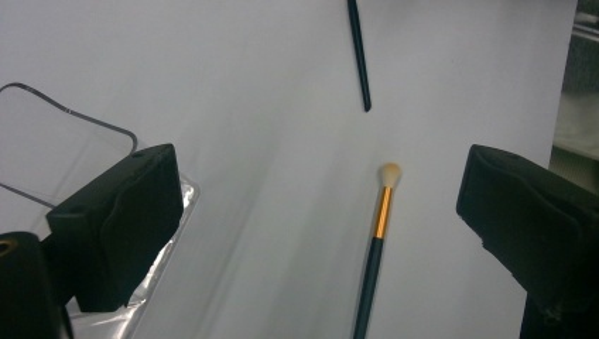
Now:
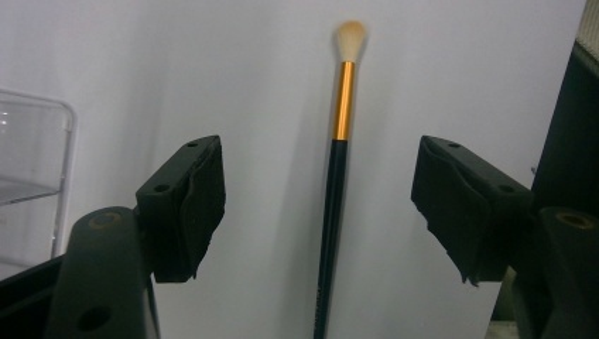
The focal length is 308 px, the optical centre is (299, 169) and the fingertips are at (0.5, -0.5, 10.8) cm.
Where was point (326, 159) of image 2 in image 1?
[366, 252]
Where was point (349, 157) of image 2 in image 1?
[384, 251]
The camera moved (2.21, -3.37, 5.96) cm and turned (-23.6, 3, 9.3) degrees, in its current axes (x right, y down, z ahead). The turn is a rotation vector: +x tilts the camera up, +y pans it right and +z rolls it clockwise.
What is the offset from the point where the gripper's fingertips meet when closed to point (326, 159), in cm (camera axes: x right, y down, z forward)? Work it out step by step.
Match in image 1: (366, 252)
Lens distortion: small
Corrected for the turn = (366, 252) rotated by (23.6, -3, -9.3) degrees = (350, 113)
Shift in y = 113 − 159 = -46 px
Pixels from centre = 113 − 169 = -56 px
Depth = (focal length × move down − pixels from centre × move ahead) / shift = (308 × (-3.37) − (-56) × 5.96) / (-46) = (-1037.96 − (-333.76)) / (-46) = -704.2 / (-46) = 15.3 cm
Right of the camera = (x − centre x) × depth / focal length = (326 − 299) × 15.3 / 308 = 1.3 cm
Down from the camera = (y − centre y) × depth / focal length = (159 − 169) × 15.3 / 308 = -0.5 cm
Offset = (right, down, depth) − fingertips = (1.3, -0.5, 15.3) − (0.5, -0.5, 10.8) = (0.8, 0.0, 4.5) cm
If I closed now, would that point be between the fingertips? no
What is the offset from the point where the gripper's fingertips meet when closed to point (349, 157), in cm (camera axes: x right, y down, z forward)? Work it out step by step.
Match in image 1: (384, 251)
Lens distortion: small
Corrected for the turn = (384, 251) rotated by (23.6, -3, -9.3) degrees = (367, 109)
Shift in y = 109 − 157 = -48 px
Pixels from centre = 109 − 169 = -60 px
Depth = (focal length × move down − pixels from centre × move ahead) / shift = (308 × (-3.37) − (-60) × 5.96) / (-48) = (-1037.96 − (-357.6)) / (-48) = -680.36 / (-48) = 14.2 cm
Right of the camera = (x − centre x) × depth / focal length = (349 − 299) × 14.2 / 308 = 2.3 cm
Down from the camera = (y − centre y) × depth / focal length = (157 − 169) × 14.2 / 308 = -0.6 cm
Offset = (right, down, depth) − fingertips = (2.3, -0.6, 14.2) − (0.5, -0.5, 10.8) = (1.8, -0.1, 3.4) cm
If I closed now, would that point be between the fingertips? no
